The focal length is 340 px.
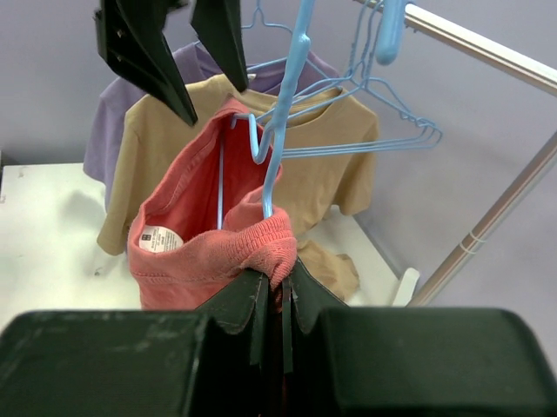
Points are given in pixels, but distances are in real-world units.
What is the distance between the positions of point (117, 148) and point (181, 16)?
28.4cm

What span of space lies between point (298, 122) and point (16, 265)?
0.490 metres

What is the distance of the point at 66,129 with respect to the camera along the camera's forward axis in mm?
687

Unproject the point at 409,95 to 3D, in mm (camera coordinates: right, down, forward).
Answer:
(277, -230, 705)

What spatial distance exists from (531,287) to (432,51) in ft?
1.487

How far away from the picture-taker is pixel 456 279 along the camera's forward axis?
648 mm

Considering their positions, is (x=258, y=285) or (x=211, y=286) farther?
(x=211, y=286)

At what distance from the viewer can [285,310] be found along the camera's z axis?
9.6 cm

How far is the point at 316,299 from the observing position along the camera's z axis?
0.088 meters

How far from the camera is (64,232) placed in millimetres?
582

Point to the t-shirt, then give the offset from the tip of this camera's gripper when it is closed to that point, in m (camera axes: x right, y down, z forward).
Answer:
(200, 252), offset (-0.028, -0.004, -0.022)

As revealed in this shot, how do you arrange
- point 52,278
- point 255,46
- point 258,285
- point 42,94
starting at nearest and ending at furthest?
point 258,285 < point 52,278 < point 42,94 < point 255,46

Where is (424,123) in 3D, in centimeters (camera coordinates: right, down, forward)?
(29.2, -16.4, 66.9)

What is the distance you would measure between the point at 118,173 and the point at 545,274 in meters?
0.647

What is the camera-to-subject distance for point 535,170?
359 millimetres

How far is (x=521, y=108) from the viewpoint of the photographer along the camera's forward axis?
0.525 metres

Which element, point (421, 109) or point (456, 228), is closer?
point (456, 228)

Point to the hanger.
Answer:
[283,113]

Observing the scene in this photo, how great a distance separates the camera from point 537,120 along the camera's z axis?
51.0cm
